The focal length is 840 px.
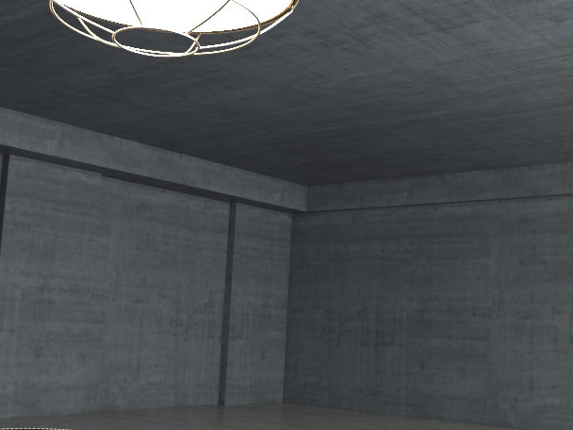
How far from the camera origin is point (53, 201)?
13010 millimetres

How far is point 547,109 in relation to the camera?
10420mm

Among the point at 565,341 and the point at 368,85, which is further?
the point at 565,341

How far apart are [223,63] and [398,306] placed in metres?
7.37

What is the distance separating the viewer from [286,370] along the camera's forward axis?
55.2ft

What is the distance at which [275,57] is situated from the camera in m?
9.01

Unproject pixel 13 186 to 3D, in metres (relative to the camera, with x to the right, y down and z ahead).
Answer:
(-4.01, -0.42, 12.52)

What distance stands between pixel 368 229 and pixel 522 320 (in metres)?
3.58

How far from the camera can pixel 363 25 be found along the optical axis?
795 cm

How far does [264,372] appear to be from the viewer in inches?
646

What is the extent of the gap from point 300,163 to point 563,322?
5.16m

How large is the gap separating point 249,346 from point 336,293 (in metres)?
1.97

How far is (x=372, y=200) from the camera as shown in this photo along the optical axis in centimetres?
1580

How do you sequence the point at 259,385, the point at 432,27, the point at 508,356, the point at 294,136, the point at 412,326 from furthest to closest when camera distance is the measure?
the point at 259,385 → the point at 412,326 → the point at 508,356 → the point at 294,136 → the point at 432,27

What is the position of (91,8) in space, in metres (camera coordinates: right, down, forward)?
(-0.48, -0.51, 2.07)

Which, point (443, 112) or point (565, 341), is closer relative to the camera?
point (443, 112)

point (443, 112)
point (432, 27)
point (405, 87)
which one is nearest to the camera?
point (432, 27)

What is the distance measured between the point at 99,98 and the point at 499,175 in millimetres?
6842

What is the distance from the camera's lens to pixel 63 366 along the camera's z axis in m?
13.0

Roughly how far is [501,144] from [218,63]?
16.6ft

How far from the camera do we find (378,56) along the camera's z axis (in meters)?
8.78

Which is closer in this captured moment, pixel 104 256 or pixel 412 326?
pixel 104 256

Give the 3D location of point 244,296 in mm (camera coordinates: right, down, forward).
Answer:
(-800, 1566, 16092)
